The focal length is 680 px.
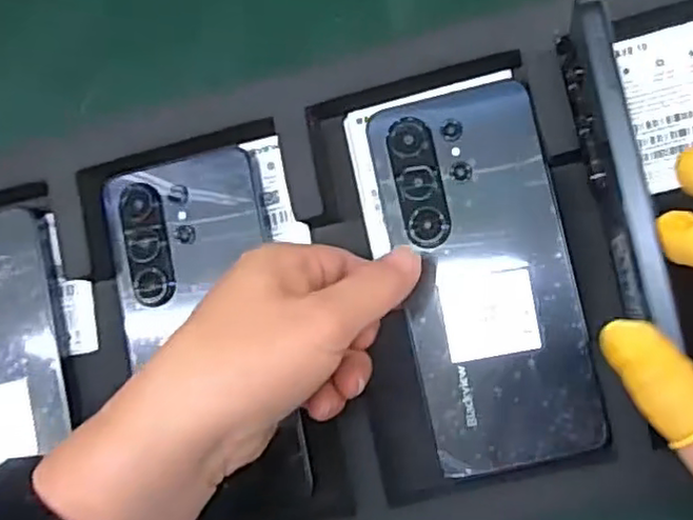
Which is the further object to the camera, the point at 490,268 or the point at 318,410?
the point at 490,268

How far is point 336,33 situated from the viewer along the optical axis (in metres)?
0.349

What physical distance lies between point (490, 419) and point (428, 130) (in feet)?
0.436

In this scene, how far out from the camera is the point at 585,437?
0.279 metres

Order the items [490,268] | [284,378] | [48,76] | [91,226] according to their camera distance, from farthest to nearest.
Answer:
1. [48,76]
2. [91,226]
3. [490,268]
4. [284,378]

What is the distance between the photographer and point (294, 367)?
0.800 ft

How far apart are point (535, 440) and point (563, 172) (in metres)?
0.119

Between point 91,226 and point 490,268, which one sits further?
point 91,226

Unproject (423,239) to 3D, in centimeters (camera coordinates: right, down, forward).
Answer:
(3.6, -0.9, 30.6)

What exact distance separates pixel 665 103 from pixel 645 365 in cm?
14.4

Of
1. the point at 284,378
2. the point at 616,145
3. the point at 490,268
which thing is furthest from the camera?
the point at 490,268

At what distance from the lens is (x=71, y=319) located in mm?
376

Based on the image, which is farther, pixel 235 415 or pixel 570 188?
pixel 570 188

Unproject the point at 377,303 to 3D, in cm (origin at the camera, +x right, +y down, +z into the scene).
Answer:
(1.3, 1.7, 26.6)

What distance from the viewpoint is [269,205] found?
346 millimetres

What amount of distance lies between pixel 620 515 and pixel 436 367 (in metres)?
0.106

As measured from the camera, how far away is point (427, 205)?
0.306 meters

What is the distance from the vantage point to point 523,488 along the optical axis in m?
0.296

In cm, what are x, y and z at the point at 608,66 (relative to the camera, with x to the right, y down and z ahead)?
(9.1, -6.7, 22.5)

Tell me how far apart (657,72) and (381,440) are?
0.678ft

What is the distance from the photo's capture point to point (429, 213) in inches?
12.05

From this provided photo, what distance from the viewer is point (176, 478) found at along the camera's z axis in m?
0.234
